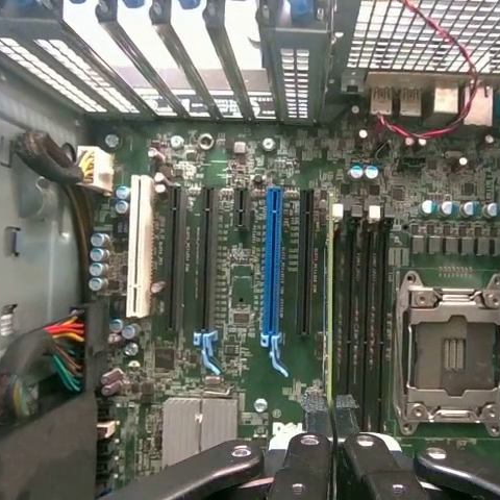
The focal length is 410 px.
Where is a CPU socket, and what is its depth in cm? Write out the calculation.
Pixel: (456, 365)
Endpoints: (453, 422), (456, 289)
Size in pixels = √((456 - 453)² + (422 - 289)²) = 133 px
True size ≈ 8.3 cm
Depth = focal length · true size / size in pixels = 410 · 8.3 / 133 = 25.6 cm
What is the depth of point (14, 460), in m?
0.17
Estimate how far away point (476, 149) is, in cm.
26.5
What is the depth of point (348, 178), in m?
0.26
